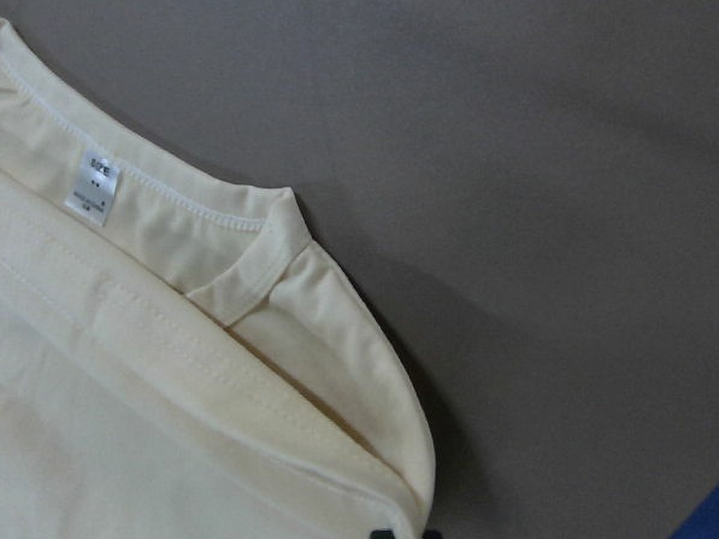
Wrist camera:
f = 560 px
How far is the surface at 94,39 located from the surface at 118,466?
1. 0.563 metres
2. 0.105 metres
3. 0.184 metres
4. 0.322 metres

3.

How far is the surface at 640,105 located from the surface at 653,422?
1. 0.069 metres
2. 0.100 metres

2.

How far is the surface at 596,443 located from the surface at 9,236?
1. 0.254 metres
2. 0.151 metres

1.

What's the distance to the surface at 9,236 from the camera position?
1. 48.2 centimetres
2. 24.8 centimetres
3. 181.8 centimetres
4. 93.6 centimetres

2.

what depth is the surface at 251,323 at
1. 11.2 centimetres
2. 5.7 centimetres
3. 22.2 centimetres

3.

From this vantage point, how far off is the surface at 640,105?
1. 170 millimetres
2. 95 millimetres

1.

